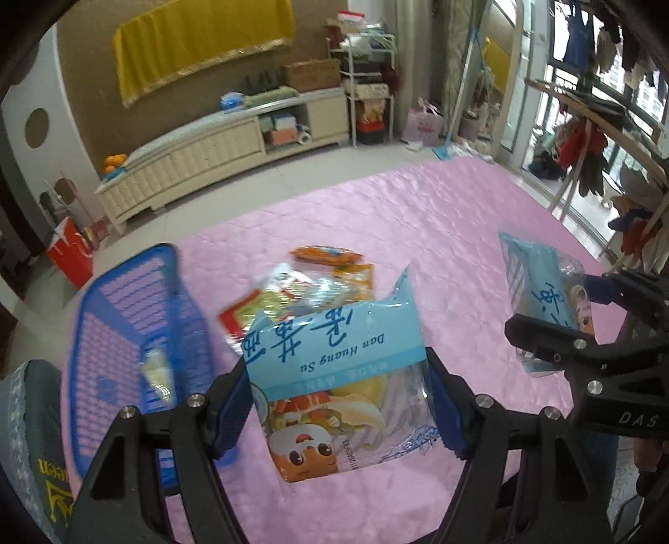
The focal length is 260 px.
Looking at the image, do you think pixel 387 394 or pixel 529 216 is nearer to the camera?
pixel 387 394

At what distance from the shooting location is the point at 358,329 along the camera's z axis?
0.10 meters

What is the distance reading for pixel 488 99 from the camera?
1710 millimetres

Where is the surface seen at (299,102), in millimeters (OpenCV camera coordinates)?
(-230, -1058, 1240)

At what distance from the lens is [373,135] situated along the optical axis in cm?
154.1

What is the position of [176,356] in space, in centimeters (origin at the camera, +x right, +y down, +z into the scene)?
(-12.9, 6.0, 16.8)

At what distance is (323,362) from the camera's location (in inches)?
3.58

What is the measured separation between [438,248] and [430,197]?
0.480 feet

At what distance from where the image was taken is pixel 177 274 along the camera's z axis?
8.80 inches

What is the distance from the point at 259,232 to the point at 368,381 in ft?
1.30

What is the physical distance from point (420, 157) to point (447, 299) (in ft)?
4.80

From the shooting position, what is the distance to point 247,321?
0.31 metres

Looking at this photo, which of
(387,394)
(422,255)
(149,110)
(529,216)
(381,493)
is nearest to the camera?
(387,394)

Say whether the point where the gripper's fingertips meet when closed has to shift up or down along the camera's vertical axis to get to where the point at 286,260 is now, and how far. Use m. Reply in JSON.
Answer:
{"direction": "up", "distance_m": 0.067}

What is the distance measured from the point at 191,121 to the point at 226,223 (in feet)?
4.87

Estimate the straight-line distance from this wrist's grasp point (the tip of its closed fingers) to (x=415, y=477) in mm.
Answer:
198

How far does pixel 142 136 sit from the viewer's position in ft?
3.75

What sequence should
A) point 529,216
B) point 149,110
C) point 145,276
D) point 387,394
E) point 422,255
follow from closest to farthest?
point 387,394
point 145,276
point 422,255
point 529,216
point 149,110

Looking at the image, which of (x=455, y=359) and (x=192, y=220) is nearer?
(x=455, y=359)

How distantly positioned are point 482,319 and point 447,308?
0.05m

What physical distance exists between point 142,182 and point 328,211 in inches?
55.05

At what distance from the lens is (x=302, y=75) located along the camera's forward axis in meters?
1.17

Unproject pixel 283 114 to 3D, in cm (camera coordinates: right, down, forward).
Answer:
(-33.9, -103.4, 132.1)

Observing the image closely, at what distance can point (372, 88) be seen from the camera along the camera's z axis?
4.151 ft

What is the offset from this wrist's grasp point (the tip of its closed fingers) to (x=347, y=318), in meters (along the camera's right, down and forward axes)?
(0.004, -0.020, -0.034)

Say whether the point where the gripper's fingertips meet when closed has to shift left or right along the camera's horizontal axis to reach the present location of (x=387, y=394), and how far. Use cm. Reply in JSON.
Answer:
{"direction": "right", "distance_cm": 1.9}

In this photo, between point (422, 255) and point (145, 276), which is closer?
point (145, 276)
